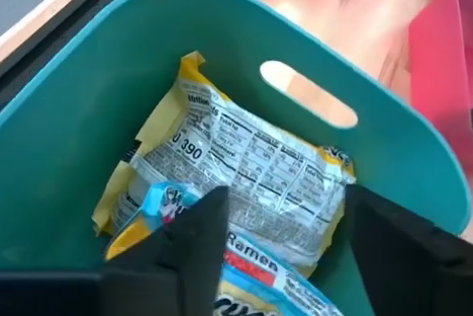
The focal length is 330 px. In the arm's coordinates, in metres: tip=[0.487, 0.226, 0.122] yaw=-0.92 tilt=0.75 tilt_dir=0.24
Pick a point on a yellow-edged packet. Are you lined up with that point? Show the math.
Yellow-edged packet: at (247, 178)
Going straight down, the gripper lands at: (236, 216)
Offset right in the image ≈ 0.004 m
Offset up in the image ≈ 0.018 m
Image right, in the arm's axes = (cos(yaw), sin(yaw)) = (cos(-0.92), sin(-0.92)) = (0.606, -0.796)
Image up, in the arm's axes = (-sin(yaw), cos(yaw)) = (0.796, 0.606)
Move = offset right * image right + offset up * image up = 0.004 * (0.606, -0.796) + 0.018 * (0.796, 0.606) = (0.017, 0.008) m
New position = tip + move = (0.487, 0.226) + (0.017, 0.008) = (0.504, 0.234) m
Length of the move = sqrt(0.017^2 + 0.008^2) = 0.019 m
Lined up (within 0.02 m)? 0.019 < 0.02, so yes
